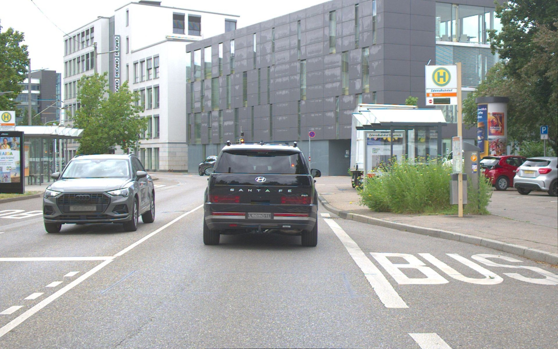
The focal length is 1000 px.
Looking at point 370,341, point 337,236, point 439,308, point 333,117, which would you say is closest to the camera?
point 370,341

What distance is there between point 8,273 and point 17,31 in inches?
2360

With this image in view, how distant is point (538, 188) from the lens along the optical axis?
36206 millimetres

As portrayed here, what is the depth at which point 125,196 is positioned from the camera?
2004 centimetres

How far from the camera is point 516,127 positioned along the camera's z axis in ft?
157

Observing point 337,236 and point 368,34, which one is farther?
point 368,34

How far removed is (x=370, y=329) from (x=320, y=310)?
1.03 metres

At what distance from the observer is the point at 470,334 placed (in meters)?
8.52

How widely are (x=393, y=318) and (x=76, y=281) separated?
433 centimetres

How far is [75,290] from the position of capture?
11.1m

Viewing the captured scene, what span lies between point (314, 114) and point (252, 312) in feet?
230

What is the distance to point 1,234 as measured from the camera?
1964cm

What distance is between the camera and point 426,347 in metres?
7.86

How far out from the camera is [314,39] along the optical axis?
79300 millimetres

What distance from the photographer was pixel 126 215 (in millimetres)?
20100

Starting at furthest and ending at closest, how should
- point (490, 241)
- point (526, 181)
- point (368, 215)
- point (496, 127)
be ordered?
point (496, 127), point (526, 181), point (368, 215), point (490, 241)

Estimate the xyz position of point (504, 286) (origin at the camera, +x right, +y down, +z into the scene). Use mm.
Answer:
(2655, 1345, 11625)

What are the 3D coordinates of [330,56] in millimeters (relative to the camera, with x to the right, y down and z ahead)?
(4096, -8719, 76631)

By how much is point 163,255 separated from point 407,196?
36.9 ft

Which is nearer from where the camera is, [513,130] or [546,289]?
[546,289]

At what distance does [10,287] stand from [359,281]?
4106mm

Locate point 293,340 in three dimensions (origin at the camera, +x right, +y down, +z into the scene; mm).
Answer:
(134, 1378, 8176)
